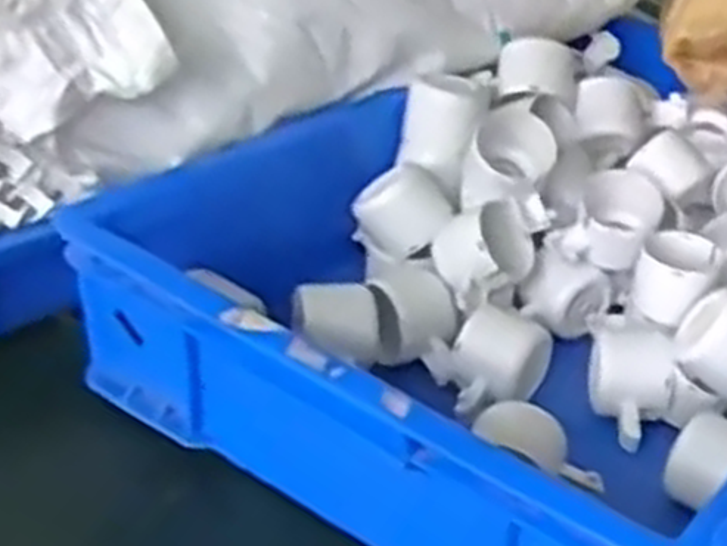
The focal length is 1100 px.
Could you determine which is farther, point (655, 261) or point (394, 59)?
point (394, 59)

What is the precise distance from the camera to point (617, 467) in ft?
2.22

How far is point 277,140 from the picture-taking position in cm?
76.1

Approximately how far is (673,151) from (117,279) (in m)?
0.41

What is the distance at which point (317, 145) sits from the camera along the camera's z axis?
0.79 m

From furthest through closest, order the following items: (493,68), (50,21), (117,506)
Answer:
1. (493,68)
2. (50,21)
3. (117,506)

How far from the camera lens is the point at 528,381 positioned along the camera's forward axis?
70.5 cm

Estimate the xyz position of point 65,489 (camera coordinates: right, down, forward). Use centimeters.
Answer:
(-16.2, 12.1, 64.5)

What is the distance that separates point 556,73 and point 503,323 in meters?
0.24

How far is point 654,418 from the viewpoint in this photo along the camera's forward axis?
68.3cm

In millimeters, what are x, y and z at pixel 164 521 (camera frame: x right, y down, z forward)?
(-107, 137, 625)

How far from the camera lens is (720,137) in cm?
87.6

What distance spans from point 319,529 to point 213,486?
65mm

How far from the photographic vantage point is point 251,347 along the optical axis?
1.924ft

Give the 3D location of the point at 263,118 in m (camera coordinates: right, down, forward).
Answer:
(-0.065, -0.103, 0.783)

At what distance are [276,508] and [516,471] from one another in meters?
0.17

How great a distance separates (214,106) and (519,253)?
22.1 cm

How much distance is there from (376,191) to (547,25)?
216 millimetres

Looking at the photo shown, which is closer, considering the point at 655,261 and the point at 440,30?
the point at 655,261

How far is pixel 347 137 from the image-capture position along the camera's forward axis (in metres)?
0.81

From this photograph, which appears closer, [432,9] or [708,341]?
[708,341]

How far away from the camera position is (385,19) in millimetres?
809

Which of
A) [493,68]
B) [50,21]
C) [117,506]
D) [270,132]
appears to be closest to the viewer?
[117,506]
